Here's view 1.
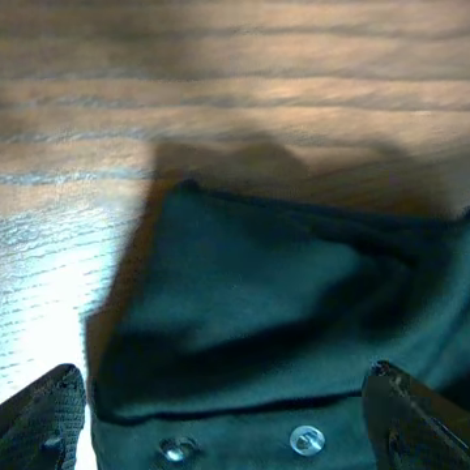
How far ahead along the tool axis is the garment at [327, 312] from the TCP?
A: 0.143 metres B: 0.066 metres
B
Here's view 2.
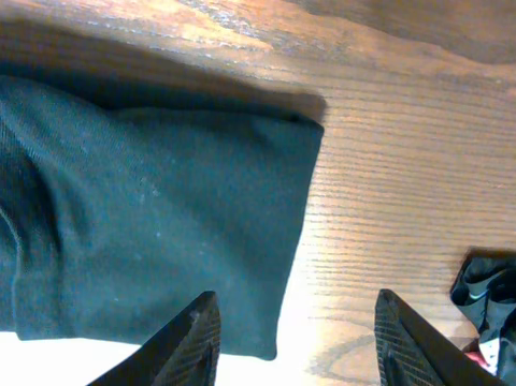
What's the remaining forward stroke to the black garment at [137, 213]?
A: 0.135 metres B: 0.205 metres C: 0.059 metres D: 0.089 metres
D
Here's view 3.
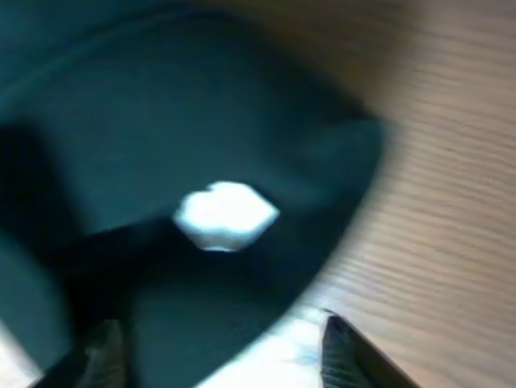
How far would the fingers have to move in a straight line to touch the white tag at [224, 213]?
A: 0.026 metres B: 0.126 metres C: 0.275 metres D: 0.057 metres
B
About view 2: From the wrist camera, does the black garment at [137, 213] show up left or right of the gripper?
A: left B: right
A
